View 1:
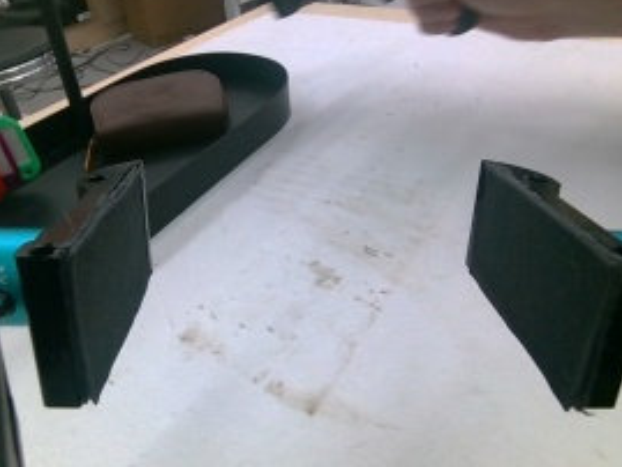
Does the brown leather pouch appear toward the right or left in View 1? left
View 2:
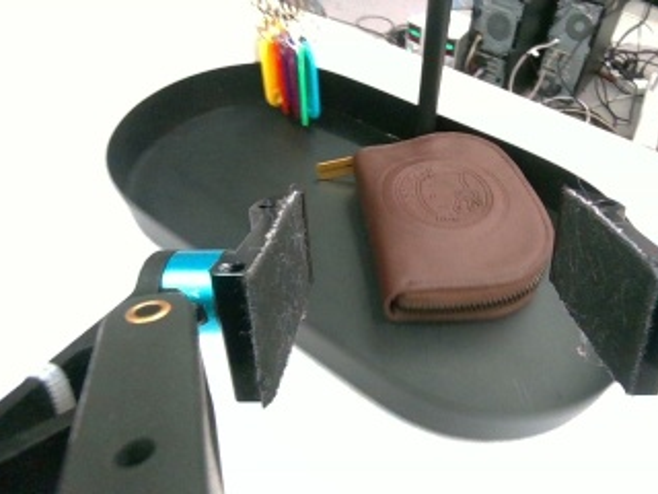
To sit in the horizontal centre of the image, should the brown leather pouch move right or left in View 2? left
